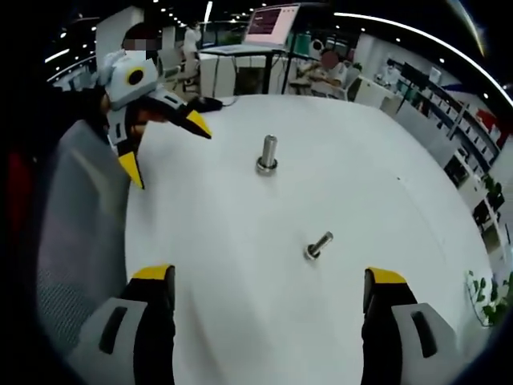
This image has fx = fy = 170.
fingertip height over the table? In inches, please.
I'd estimate 2.7 inches.
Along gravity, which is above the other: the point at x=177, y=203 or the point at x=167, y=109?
The point at x=167, y=109 is higher.
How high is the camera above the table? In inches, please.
It's 8.0 inches up.
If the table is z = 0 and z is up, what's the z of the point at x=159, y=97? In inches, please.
It's 5.1 inches up.
